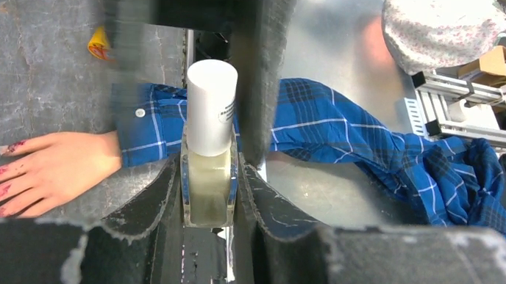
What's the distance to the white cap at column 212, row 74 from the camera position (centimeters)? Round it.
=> 10 cm
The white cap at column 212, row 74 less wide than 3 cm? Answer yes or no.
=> Yes
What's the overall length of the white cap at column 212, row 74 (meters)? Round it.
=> 0.03 m
